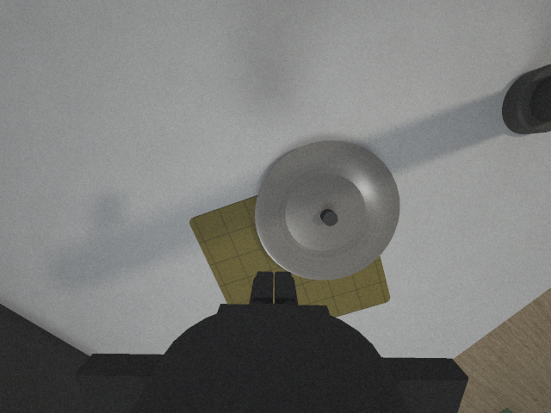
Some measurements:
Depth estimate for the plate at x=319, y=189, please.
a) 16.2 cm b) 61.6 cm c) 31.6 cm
c) 31.6 cm
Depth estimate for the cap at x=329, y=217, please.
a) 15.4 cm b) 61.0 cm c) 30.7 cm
c) 30.7 cm
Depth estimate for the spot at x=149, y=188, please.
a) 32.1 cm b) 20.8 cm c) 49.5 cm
a) 32.1 cm
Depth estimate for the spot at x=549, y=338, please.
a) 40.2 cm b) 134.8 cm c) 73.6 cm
b) 134.8 cm
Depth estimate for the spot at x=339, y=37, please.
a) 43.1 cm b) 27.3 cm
b) 27.3 cm
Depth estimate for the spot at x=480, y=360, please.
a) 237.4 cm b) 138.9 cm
b) 138.9 cm
